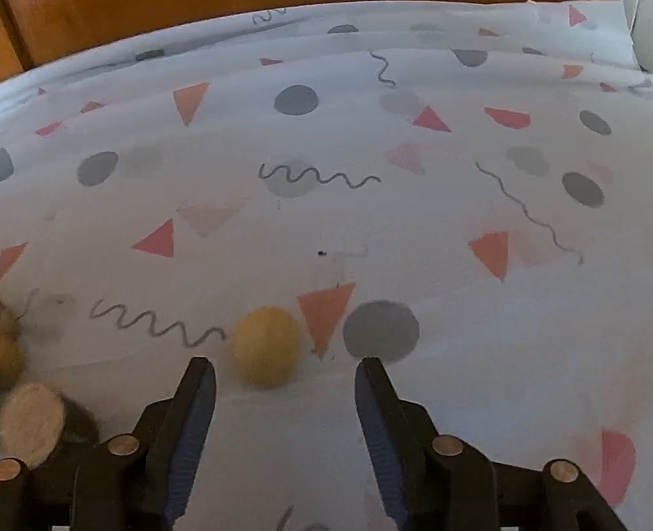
[request] What's the depth of the small yellow fruit @ column 267, row 345 in this frame?
1. 0.067 metres 2. 0.046 metres 3. 0.097 metres 4. 0.141 metres
[reply] 4.
[request] Depth to the tablecloth @ column 426, row 207, please.
1. 0.130 metres 2. 0.206 metres 3. 0.324 metres 4. 0.083 metres
[reply] 2.
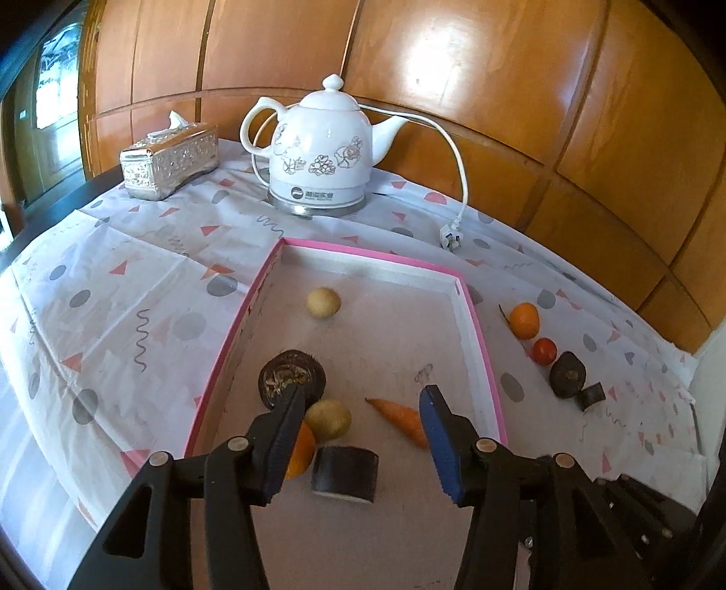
[request] What's the depth of the pink tray @ column 474, row 328 in this frame?
1. 0.222 metres 2. 0.432 metres
[reply] 1.
[request] Depth to pixel column 321, row 344, please.
1. 0.212 metres 2. 0.440 metres 3. 0.915 metres 4. 1.902 metres
[reply] 1.
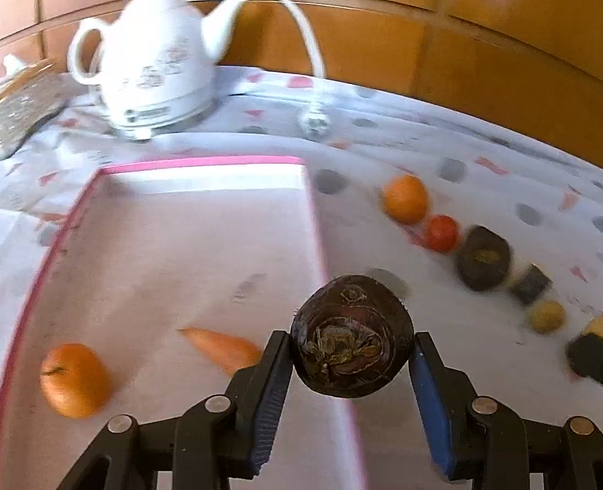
[request] What's the depth of the tomato @ column 441, row 232 in this frame?
1. 0.069 metres 2. 0.130 metres 3. 0.244 metres 4. 0.037 metres
[reply] 3.
[request] Depth to pixel column 233, row 303, please.
1. 0.959 metres 2. 2.092 metres 3. 0.202 metres 4. 0.440 metres
[reply] 3.
